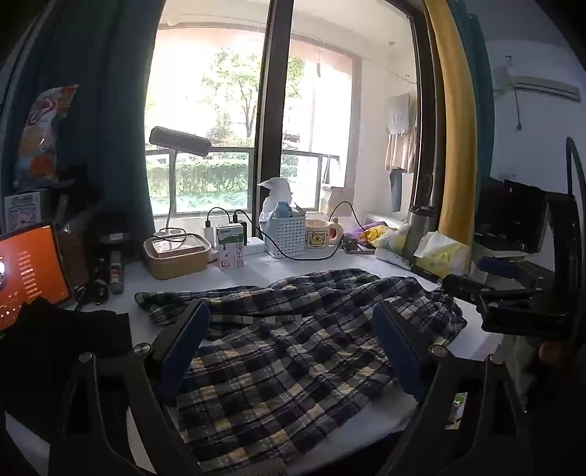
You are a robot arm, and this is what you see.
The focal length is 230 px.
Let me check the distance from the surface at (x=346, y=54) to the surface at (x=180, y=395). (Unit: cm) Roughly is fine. 298 centimetres
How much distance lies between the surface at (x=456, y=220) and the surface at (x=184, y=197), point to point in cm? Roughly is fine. 211 centimetres
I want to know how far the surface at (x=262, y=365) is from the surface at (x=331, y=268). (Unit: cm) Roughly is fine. 37 centimetres
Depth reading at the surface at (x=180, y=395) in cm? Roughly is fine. 18 centimetres
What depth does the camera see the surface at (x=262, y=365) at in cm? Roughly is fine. 25 centimetres
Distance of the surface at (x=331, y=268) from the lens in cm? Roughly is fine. 58 centimetres
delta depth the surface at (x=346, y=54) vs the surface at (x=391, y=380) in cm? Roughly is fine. 165 centimetres
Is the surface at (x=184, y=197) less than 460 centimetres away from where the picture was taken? yes
